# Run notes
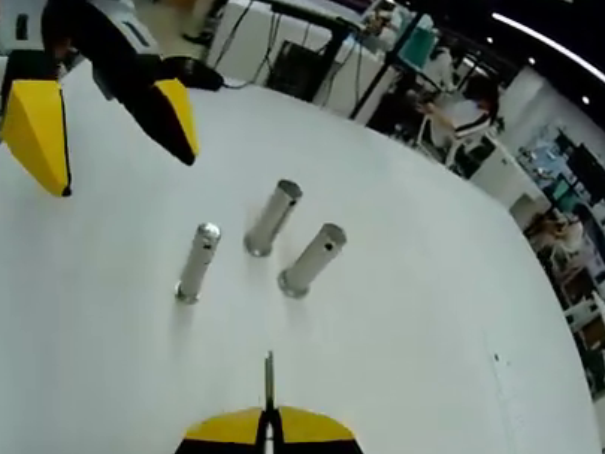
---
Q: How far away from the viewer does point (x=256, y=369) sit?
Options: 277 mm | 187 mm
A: 187 mm
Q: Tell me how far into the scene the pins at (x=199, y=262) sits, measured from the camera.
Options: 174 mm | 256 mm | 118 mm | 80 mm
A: 174 mm
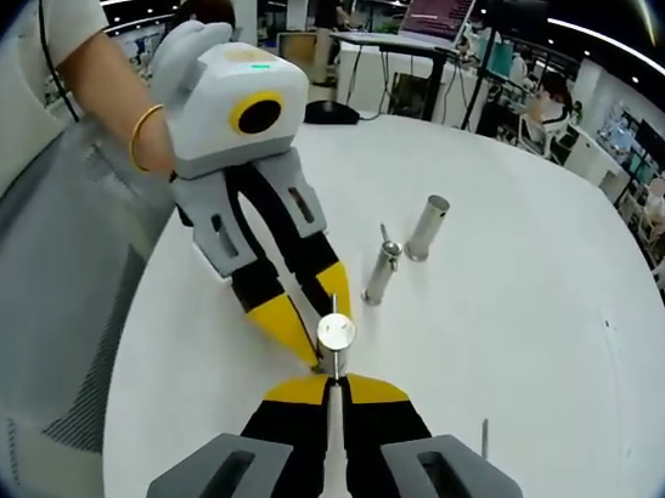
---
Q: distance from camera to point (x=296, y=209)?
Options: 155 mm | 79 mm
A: 155 mm
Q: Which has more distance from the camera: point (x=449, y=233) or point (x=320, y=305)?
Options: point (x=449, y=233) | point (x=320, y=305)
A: point (x=449, y=233)
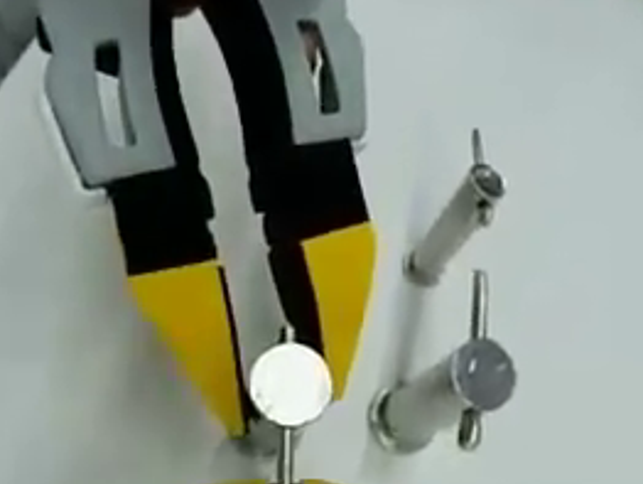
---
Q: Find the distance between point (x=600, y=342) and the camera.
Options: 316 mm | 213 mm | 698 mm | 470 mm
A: 213 mm
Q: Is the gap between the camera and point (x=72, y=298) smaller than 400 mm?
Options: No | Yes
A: Yes
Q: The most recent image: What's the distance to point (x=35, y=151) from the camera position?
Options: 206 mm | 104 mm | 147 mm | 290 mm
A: 206 mm
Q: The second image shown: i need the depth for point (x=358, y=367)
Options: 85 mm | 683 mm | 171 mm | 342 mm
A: 171 mm
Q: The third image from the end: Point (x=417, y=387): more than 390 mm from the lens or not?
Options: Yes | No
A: No
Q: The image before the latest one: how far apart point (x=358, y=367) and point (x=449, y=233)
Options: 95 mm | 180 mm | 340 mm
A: 180 mm
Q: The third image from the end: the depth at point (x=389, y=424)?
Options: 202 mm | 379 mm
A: 202 mm
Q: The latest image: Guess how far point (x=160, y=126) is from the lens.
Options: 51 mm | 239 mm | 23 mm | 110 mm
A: 110 mm
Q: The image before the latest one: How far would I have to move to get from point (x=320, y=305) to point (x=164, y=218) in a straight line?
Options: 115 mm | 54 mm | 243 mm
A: 243 mm
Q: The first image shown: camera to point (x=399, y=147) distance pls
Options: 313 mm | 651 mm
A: 651 mm
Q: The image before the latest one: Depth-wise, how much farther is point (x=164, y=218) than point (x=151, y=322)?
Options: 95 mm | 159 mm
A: 95 mm
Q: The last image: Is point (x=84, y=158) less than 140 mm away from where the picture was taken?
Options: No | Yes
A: Yes
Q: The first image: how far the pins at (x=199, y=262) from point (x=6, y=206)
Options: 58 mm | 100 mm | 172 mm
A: 172 mm
